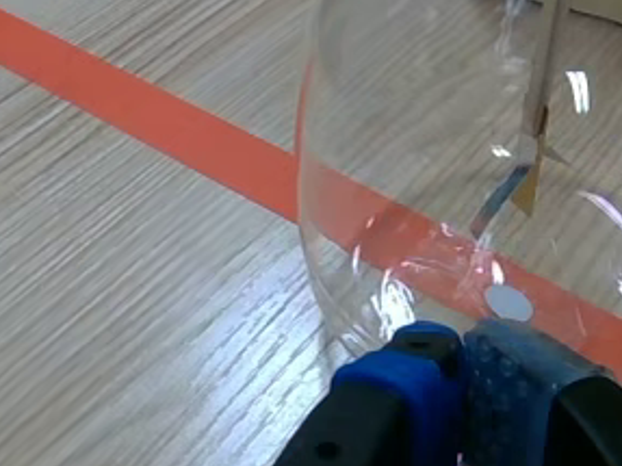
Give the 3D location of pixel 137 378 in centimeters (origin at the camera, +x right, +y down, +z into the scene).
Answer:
(-3.8, 3.3, 19.2)

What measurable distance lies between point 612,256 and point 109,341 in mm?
122

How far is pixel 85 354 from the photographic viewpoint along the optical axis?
198 mm

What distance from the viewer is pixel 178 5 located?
292 millimetres

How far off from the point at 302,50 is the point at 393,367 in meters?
0.163

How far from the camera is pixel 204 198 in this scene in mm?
230

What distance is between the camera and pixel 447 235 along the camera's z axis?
23.6 cm

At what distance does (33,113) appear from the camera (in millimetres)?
259

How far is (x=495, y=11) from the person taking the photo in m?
0.275

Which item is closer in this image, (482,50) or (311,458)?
(311,458)

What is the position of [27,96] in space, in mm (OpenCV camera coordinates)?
(-83, -39, 265)

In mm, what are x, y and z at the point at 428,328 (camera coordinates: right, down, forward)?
(20, 17, 146)

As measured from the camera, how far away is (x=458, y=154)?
246mm

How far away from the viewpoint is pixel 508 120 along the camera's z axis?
0.242 metres

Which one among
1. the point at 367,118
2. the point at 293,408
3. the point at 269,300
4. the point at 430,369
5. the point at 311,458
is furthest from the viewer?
the point at 367,118

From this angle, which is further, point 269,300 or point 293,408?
point 269,300

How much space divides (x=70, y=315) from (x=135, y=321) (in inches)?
0.63

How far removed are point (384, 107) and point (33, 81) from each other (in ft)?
0.350

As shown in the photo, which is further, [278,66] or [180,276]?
[278,66]

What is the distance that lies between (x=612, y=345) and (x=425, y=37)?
12.2 cm

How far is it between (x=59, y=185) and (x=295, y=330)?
8.2 cm

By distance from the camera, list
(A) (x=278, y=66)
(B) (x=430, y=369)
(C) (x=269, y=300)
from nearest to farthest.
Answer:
(B) (x=430, y=369) < (C) (x=269, y=300) < (A) (x=278, y=66)

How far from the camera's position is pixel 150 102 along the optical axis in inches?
10.18
